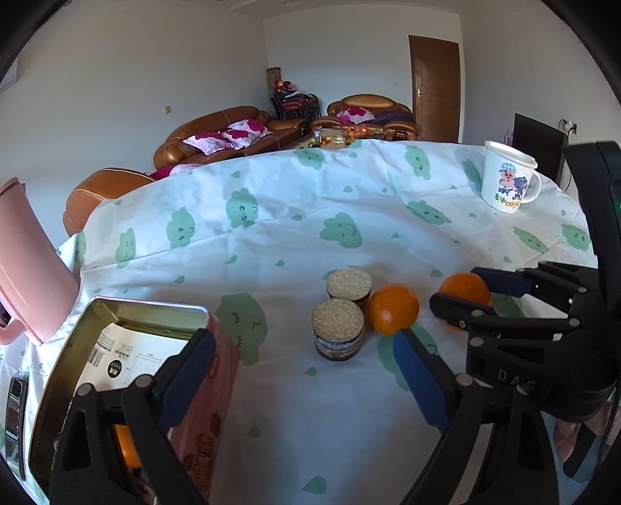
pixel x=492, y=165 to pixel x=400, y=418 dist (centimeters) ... 36.1
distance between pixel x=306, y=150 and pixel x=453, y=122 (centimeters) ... 443.1
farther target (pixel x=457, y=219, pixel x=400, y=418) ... pixel x=457, y=219
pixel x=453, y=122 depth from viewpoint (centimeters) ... 301.1
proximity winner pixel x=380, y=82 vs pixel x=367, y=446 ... pixel x=367, y=446
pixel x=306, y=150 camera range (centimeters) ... 33.2
